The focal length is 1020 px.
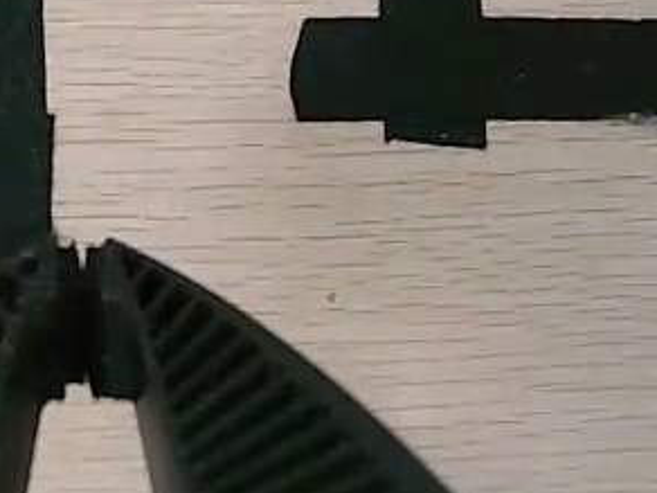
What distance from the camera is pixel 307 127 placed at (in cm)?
18.3

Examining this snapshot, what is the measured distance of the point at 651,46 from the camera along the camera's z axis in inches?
7.68

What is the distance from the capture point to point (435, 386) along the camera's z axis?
0.628ft

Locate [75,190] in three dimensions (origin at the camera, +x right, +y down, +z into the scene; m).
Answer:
(-0.044, -0.010, 0.176)

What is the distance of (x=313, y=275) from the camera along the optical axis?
0.609ft

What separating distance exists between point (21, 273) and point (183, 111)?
6.5cm

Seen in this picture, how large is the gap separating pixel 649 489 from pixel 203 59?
0.361 ft

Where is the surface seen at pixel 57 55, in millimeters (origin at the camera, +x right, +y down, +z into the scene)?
(-47, -33, 174)

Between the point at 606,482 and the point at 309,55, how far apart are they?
3.64 inches

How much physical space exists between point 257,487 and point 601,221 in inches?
4.66

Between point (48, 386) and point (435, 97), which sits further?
point (435, 97)

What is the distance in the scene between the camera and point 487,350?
0.193 m

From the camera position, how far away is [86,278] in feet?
0.425

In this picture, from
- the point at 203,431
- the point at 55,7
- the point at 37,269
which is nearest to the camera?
the point at 203,431

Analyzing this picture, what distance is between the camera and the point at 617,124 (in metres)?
0.195

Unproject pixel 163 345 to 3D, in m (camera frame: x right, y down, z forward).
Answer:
(-0.018, 0.011, 0.112)

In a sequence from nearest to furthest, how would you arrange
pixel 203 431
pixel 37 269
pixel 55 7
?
pixel 203 431
pixel 37 269
pixel 55 7

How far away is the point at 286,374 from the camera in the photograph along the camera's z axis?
0.106 m

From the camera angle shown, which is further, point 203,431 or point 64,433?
point 64,433

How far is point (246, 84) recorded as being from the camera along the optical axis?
18.1 centimetres

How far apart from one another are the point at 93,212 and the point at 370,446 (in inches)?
3.69

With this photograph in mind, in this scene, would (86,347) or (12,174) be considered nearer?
(86,347)

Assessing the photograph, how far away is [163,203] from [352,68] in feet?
0.137
